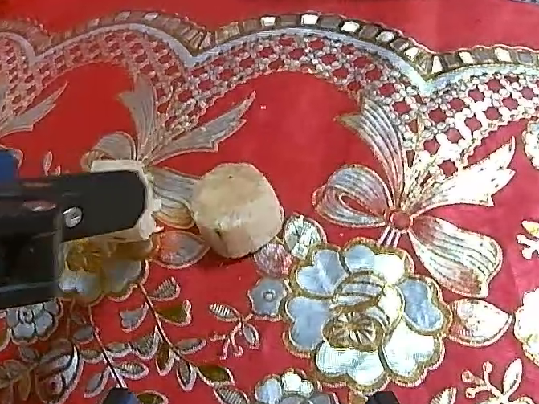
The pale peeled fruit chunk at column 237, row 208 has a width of 2.8 cm.
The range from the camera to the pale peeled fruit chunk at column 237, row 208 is 16.2 cm.
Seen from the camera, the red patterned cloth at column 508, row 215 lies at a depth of 15.5 cm.
